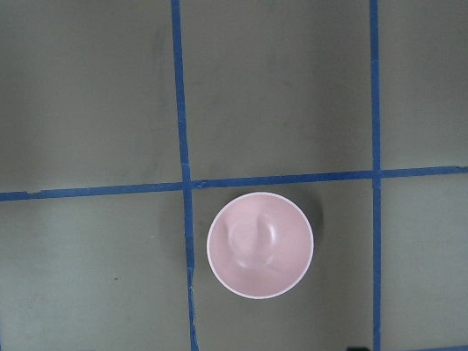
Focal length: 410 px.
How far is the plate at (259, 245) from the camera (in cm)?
46.4
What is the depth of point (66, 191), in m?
0.486
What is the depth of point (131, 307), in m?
0.506
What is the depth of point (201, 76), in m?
0.481
